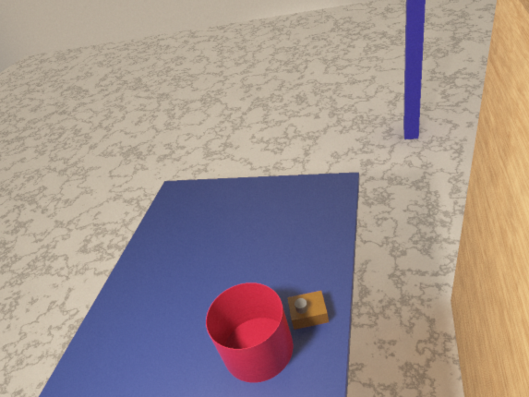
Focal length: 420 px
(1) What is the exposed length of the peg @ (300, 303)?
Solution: 0.020 m
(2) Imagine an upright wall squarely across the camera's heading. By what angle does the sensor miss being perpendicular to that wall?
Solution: 52°
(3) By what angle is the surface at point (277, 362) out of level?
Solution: 90°
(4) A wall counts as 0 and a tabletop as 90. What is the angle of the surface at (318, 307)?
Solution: 90°
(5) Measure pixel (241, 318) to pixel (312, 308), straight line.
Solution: 0.165 m
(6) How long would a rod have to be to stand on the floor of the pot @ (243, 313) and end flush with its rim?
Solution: 0.128 m
